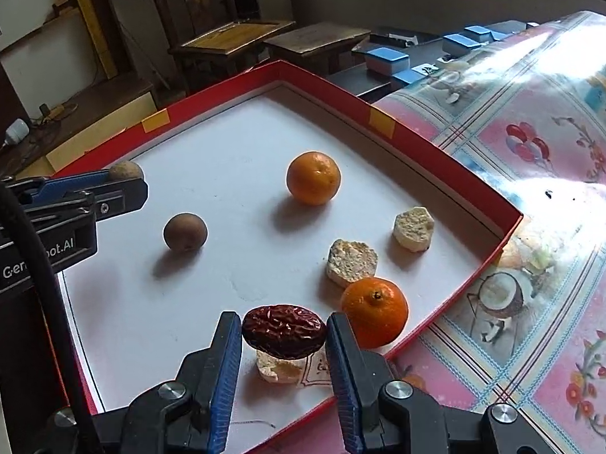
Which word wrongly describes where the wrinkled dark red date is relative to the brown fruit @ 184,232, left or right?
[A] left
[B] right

A

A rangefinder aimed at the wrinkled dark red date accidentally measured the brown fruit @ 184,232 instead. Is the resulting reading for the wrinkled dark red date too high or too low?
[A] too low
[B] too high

B

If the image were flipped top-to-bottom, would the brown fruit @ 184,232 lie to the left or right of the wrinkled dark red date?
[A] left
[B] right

A

